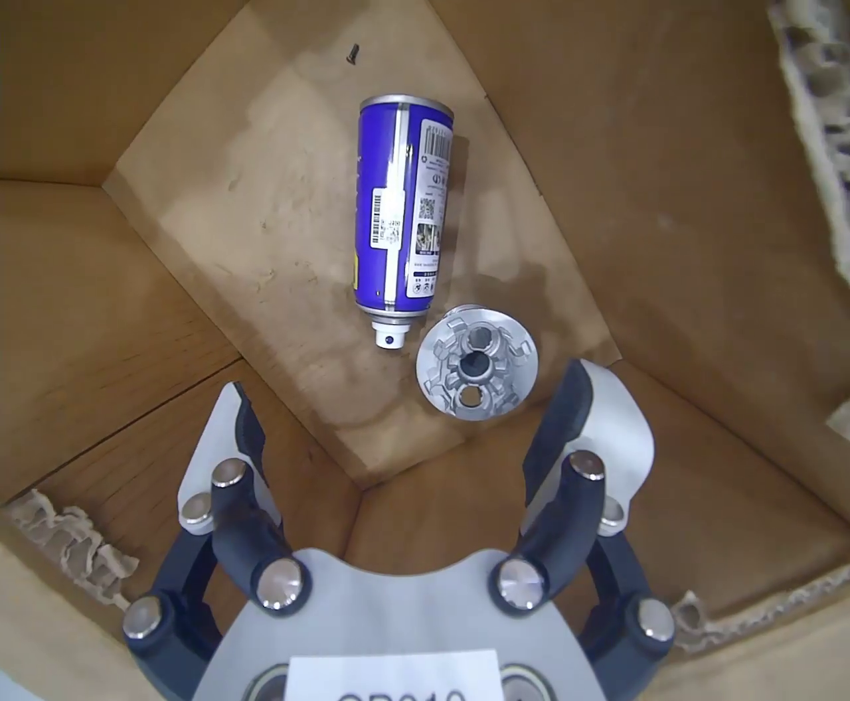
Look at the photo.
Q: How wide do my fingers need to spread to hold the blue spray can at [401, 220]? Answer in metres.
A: 0.044 m
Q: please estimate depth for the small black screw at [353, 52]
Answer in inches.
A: 6.3 in
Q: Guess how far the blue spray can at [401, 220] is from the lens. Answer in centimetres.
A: 15.1 cm
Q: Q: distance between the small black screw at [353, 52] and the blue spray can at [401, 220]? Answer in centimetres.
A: 9.9 cm
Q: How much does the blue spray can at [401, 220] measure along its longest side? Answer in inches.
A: 4.8 in
